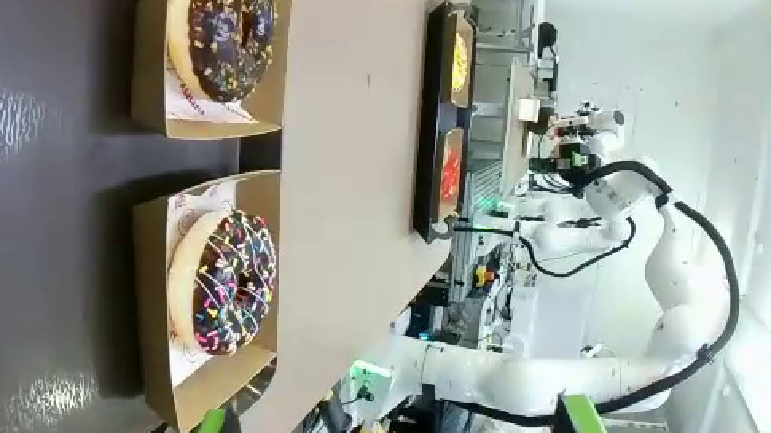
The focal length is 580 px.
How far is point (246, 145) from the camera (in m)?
0.402
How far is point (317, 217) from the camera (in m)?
0.552
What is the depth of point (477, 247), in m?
2.695
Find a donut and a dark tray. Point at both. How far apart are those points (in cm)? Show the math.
Donut: at (222, 273), depth: about 33.4 cm
Dark tray: at (438, 115), depth: about 85.0 cm
Offset in the image plane: about 25.3 cm
Depth offset = 85.0 - 33.4 = 51.6 cm
Straight-line distance = sqrt(offset in the image plane^2 + depth offset^2) = sqrt(25.3^2 + 51.6^2) = 57.5 cm
